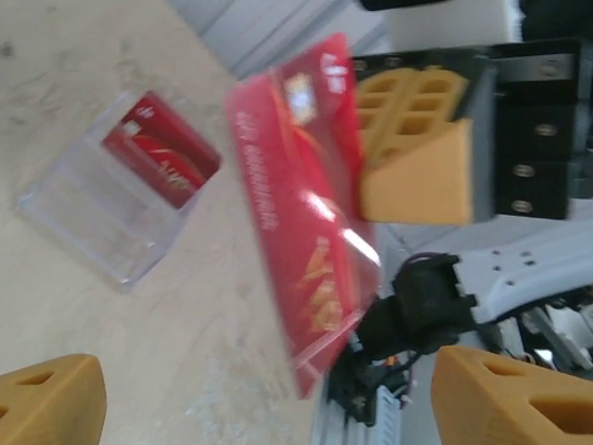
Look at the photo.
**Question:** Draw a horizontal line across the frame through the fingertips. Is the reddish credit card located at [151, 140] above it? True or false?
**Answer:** True

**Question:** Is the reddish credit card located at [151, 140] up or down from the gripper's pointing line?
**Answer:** Down

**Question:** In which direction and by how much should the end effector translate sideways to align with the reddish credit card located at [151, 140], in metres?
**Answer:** Left 0.092m

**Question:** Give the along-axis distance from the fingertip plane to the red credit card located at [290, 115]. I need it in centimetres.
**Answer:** ~3.5cm

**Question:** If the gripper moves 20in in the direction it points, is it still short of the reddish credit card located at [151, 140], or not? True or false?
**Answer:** False

